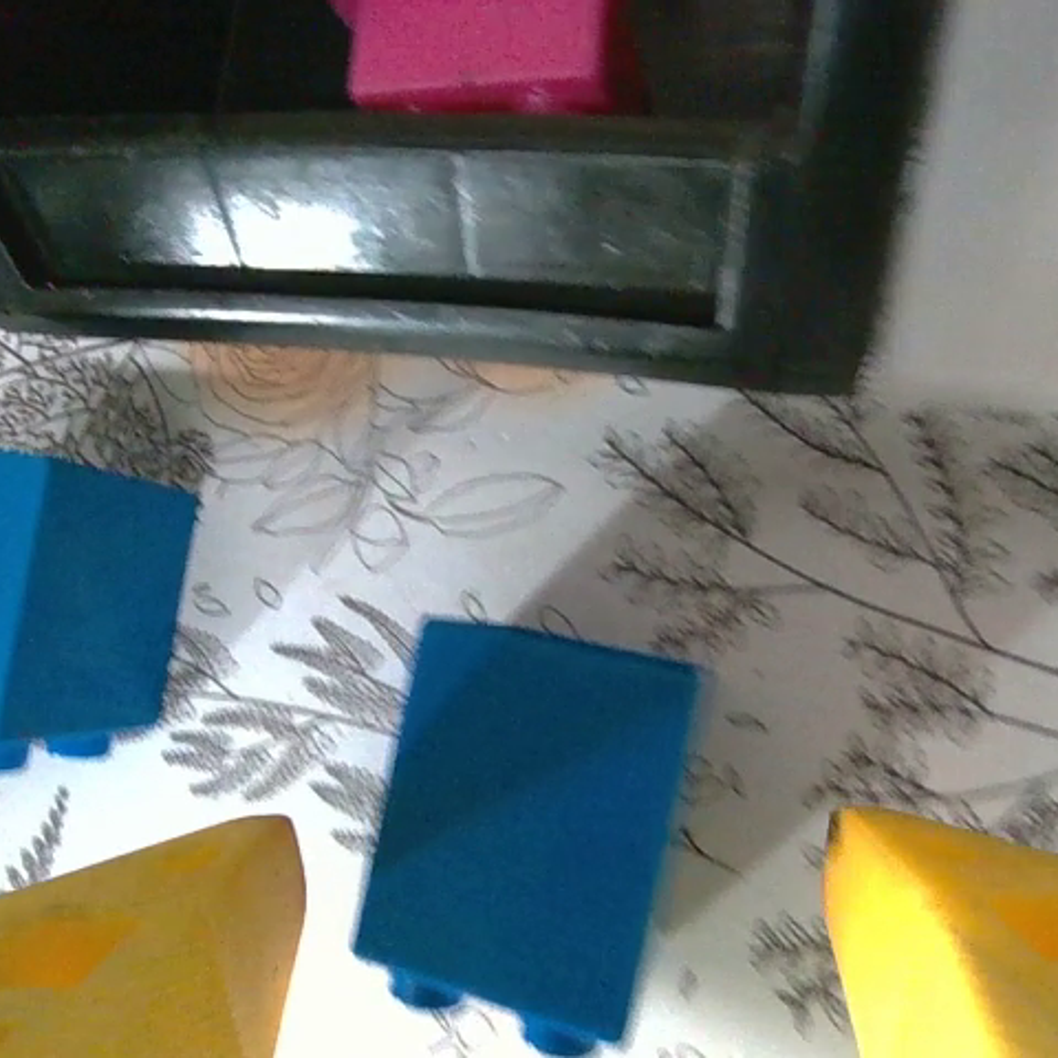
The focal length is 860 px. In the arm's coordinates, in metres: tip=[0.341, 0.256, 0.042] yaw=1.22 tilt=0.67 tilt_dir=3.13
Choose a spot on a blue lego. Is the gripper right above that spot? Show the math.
Blue lego: pixel (543, 743)
Where the gripper would land: (564, 856)
Offset right in the picture ≈ -0.001 m
Offset up in the picture ≈ 0.012 m
Picture right, in the arm's axes = (cos(yaw), sin(yaw)) = (cos(1.22), sin(1.22)) = (0.344, 0.939)
Picture up, in the arm's axes = (-sin(yaw), cos(yaw)) = (-0.939, 0.344)
Move = offset right × picture right + offset up × picture up = -0.001 × (0.344, 0.939) + 0.012 × (-0.939, 0.344) = (-0.012, 0.003) m
Target = tip + move = (0.341, 0.256) + (-0.012, 0.003) = (0.329, 0.259) m
Length of the move = √((-0.012)² + 0.003²) = 0.012 m
Lined up (within 0.02 m)? 0.012 < 0.02, so yes
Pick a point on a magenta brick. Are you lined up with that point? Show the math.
Magenta brick: pixel (481, 56)
Where the gripper would land: (564, 856)
Offset right in the picture ≈ -0.006 m
Offset up in the picture ≈ 0.093 m
Picture right, in the arm's axes = (cos(yaw), sin(yaw)) = (cos(1.22), sin(1.22)) = (0.344, 0.939)
Picture up, in the arm's axes = (-sin(yaw), cos(yaw)) = (-0.939, 0.344)
Move = offset right × picture right + offset up × picture up = -0.006 × (0.344, 0.939) + 0.093 × (-0.939, 0.344) = (-0.089, 0.026) m
Target = tip + move = (0.341, 0.256) + (-0.089, 0.026) = (0.252, 0.282) m
Length of the move = √((-0.089)² + 0.026²) = 0.093 m
Lined up (within 0.02 m)? 0.093 ≥ 0.02, so no
